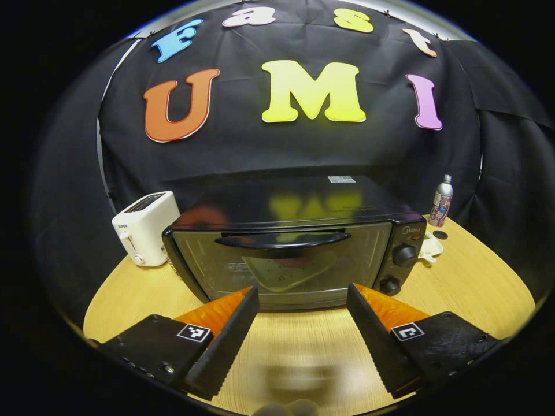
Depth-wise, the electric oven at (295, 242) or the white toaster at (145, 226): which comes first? Comparing the electric oven at (295, 242) and the white toaster at (145, 226), the smaller distance from the camera belongs to the electric oven.
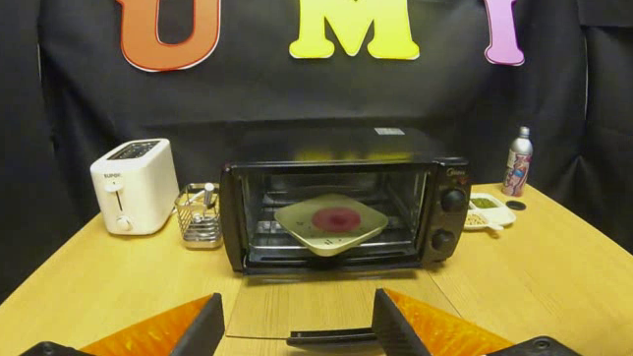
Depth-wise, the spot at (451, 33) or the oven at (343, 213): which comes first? Comparing the spot at (451, 33) and the oven at (343, 213), the smaller distance from the camera belongs to the oven at (343, 213).
